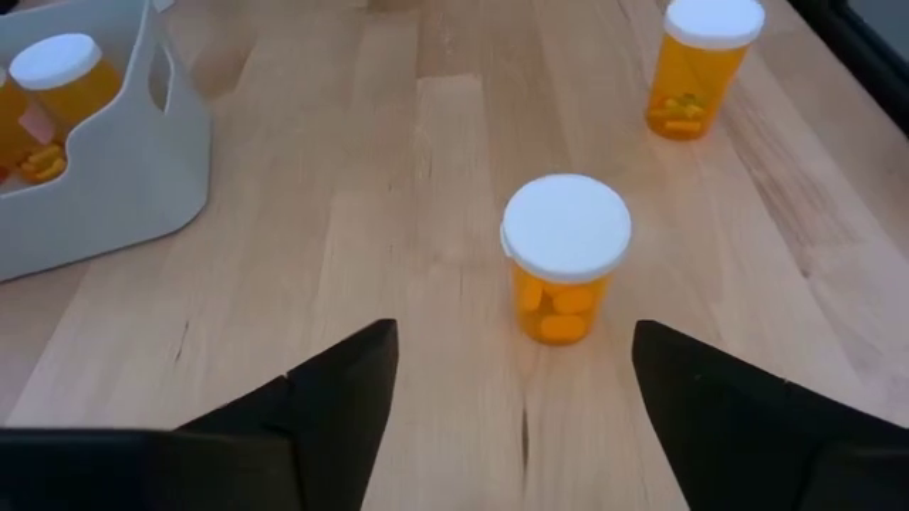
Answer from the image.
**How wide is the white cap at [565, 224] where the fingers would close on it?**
About 4.5 centimetres

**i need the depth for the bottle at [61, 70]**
About 25.2 centimetres

